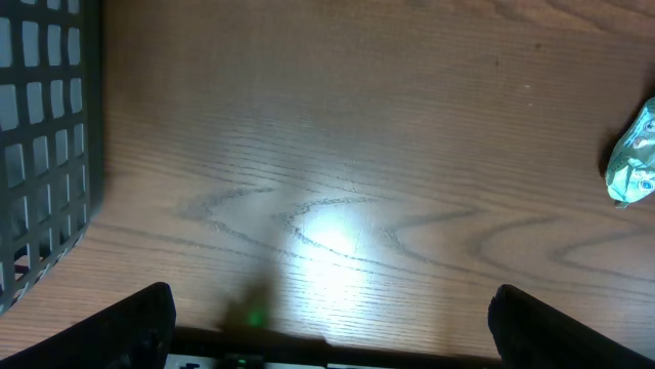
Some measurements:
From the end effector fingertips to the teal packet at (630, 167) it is 344 mm.
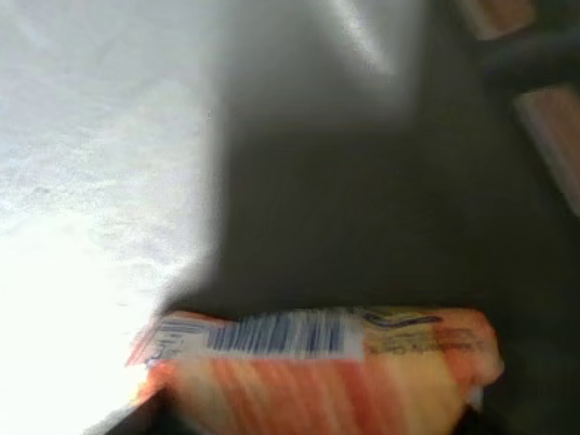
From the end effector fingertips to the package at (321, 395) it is 20 mm.
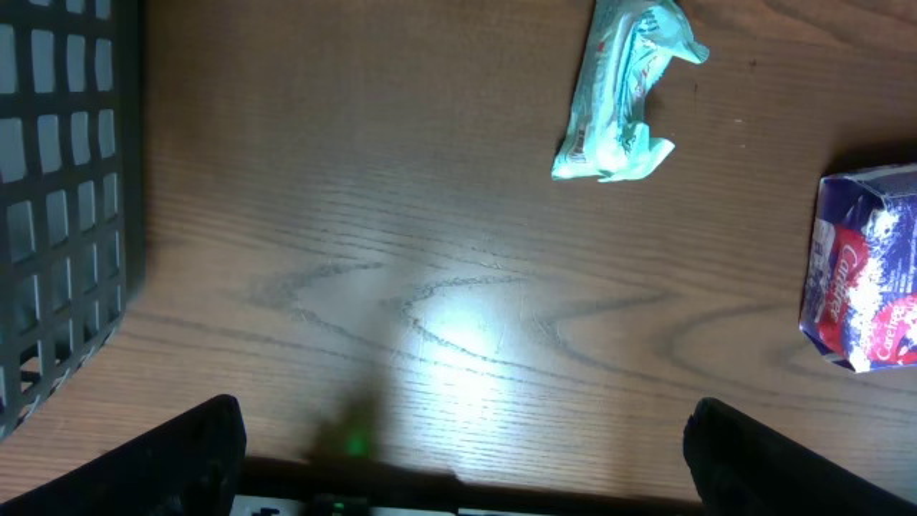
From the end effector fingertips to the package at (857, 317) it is 327 mm.
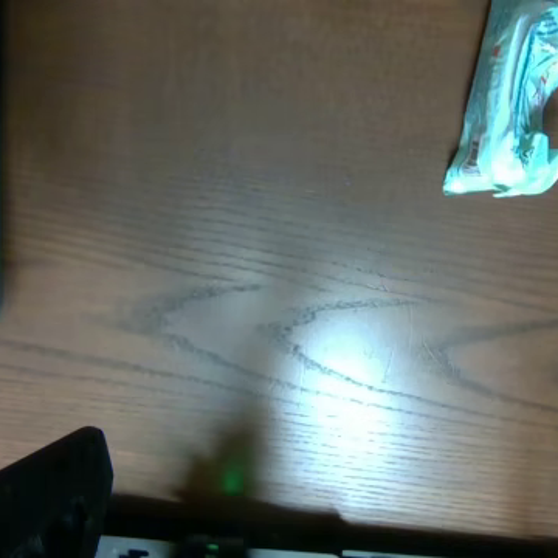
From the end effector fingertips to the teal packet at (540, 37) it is 236 mm.
